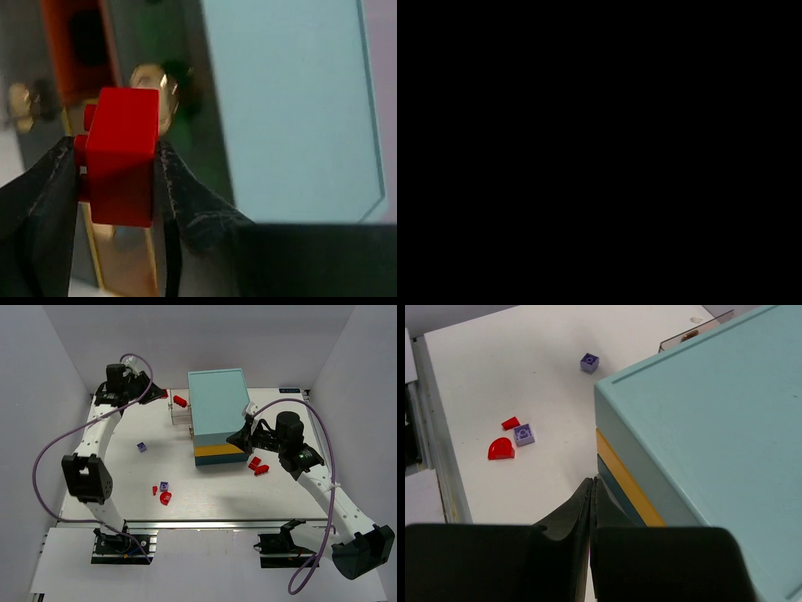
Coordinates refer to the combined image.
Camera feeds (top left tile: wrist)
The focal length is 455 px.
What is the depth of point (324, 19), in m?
0.35
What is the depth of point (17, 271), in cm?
6.8
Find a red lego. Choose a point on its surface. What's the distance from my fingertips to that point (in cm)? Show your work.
Where the fingertips would meet: at (115, 149), depth: about 14.9 cm
Red lego: at (123, 146), depth: about 12.8 cm
Ahead = object depth - fingertip depth = 12.8 - 14.9 = -2.1 cm
Right of the fingertips: about 0.3 cm
Down from the fingertips: about -0.3 cm
Straight-line distance = sqrt(ahead^2 + right^2 + down^2) = sqrt((-2.1)^2 + 0.3^2 + (-0.3)^2) = 2.1 cm
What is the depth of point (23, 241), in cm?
7.3
